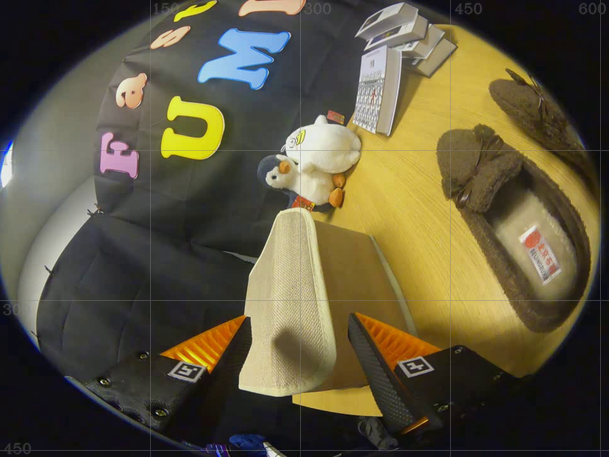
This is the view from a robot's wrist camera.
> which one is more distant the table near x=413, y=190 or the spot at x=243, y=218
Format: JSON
{"estimate": "spot at x=243, y=218"}
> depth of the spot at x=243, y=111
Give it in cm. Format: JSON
{"estimate_cm": 65.7}
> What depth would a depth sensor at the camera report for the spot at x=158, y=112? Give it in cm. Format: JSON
{"estimate_cm": 59.4}
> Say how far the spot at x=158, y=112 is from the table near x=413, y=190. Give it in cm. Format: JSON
{"estimate_cm": 99.6}
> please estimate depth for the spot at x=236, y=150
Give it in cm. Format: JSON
{"estimate_cm": 77.0}
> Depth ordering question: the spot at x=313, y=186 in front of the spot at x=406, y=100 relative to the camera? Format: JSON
{"estimate": false}
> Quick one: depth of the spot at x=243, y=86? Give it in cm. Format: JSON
{"estimate_cm": 58.0}
